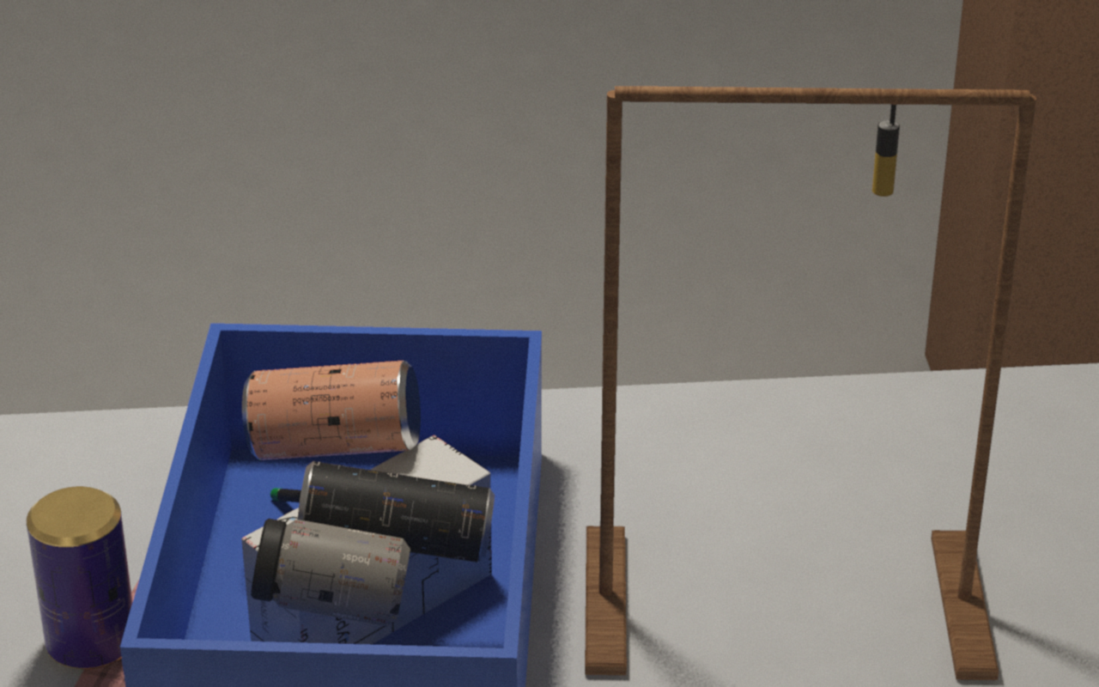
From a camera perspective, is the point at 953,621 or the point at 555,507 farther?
the point at 555,507

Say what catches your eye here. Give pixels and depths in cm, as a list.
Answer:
- can (401, 508): 166.9 cm

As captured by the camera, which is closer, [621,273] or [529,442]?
[529,442]

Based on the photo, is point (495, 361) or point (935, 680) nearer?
point (935, 680)

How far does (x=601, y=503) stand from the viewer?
173.6cm

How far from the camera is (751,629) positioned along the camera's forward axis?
1770 millimetres

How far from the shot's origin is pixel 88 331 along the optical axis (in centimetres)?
339.0

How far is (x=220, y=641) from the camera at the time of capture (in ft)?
5.177

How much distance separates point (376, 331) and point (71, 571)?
0.328 m

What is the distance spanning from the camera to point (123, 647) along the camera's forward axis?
1.574 metres

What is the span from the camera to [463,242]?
11.765ft

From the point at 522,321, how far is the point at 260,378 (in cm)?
164.9

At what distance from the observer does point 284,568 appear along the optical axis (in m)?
1.604

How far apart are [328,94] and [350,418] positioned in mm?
2276

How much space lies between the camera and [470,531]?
5.482 ft

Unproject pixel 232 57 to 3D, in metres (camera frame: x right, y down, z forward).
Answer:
(-0.538, -0.485, 4.074)

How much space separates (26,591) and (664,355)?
5.391 feet

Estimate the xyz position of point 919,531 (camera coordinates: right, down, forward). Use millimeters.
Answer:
(287, 146, 1865)
